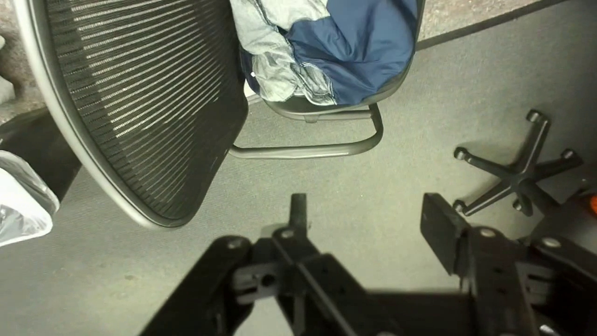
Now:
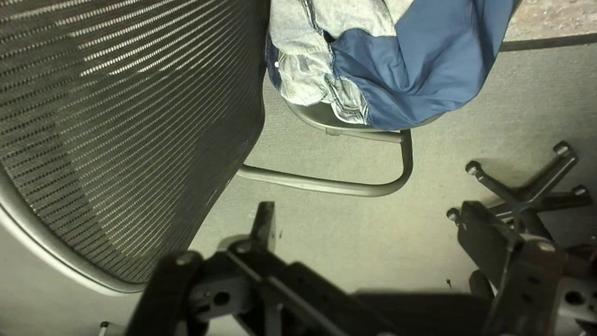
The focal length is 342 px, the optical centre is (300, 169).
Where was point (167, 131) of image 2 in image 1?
[170, 99]
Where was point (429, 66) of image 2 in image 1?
[364, 35]
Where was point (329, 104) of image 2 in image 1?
[302, 96]
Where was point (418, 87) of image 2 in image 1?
[362, 55]
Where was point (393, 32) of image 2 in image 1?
[327, 13]
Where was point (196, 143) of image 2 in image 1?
[194, 116]
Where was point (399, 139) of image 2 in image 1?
[369, 114]
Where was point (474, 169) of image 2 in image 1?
[461, 153]
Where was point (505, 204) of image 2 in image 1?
[503, 181]
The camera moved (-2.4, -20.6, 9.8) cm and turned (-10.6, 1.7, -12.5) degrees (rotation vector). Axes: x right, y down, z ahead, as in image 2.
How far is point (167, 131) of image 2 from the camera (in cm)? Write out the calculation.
In image 1: (170, 99)
Lens distortion: small
Without the rotation = (170, 99) rotated by (10.6, -1.7, 12.5) degrees = (176, -2)
Parallax in y = -2 - 131 = -133 px
Pixels from centre = -2 - 169 = -171 px
Depth = (focal length · move down - pixels from centre · move ahead) / parallax = (342 · (-20.6) - (-171) · 9.8) / (-133) = (-7045.2 - (-1675.8)) / (-133) = -5369.4 / (-133) = 40.4 cm
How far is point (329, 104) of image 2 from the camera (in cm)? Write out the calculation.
In image 1: (302, 96)
Lens distortion: small
Without the rotation = (302, 96) rotated by (10.6, -1.7, 12.5) degrees = (316, 28)
Parallax in y = 28 - 104 = -76 px
Pixels from centre = 28 - 169 = -141 px
Depth = (focal length · move down - pixels from centre · move ahead) / parallax = (342 · (-20.6) - (-141) · 9.8) / (-76) = (-7045.2 - (-1381.8)) / (-76) = -5663.4 / (-76) = 74.5 cm
